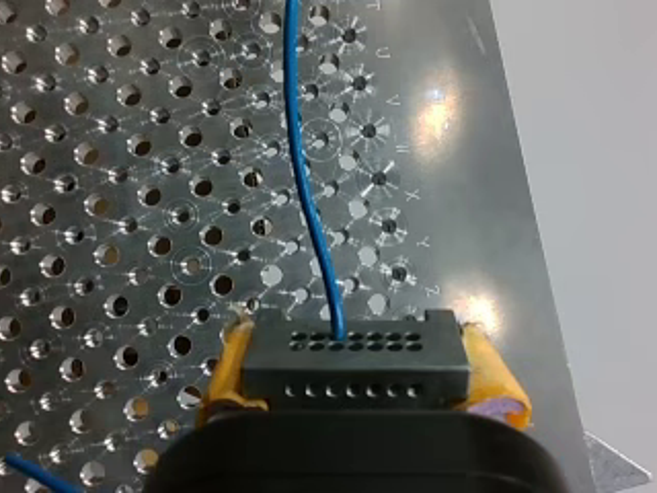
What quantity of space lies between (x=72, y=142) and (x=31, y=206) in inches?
1.13

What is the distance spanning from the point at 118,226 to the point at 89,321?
0.038 metres

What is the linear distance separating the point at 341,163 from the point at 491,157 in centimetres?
6.3

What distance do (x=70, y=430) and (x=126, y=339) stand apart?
0.039 meters

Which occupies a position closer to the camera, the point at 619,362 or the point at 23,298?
the point at 23,298

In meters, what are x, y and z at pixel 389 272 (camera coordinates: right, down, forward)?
(0.024, 0.010, 0.249)

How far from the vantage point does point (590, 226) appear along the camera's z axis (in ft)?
0.876

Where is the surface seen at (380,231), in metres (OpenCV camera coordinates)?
(0.021, -0.006, 0.250)

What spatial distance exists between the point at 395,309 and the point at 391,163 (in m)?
0.059

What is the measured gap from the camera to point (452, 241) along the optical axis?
25.2 cm

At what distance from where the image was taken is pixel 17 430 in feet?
0.762

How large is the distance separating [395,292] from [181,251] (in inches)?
3.38

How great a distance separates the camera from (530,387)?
249 mm

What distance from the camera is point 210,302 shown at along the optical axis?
24.2 centimetres

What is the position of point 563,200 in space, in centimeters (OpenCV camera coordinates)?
(10.2, -2.0, 26.7)

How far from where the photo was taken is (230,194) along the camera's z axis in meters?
0.246

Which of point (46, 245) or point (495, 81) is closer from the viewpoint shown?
point (46, 245)

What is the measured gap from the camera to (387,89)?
25.5cm

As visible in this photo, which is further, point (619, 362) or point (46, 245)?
point (619, 362)

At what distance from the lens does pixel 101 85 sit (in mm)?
246

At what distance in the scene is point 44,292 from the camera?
0.779 feet
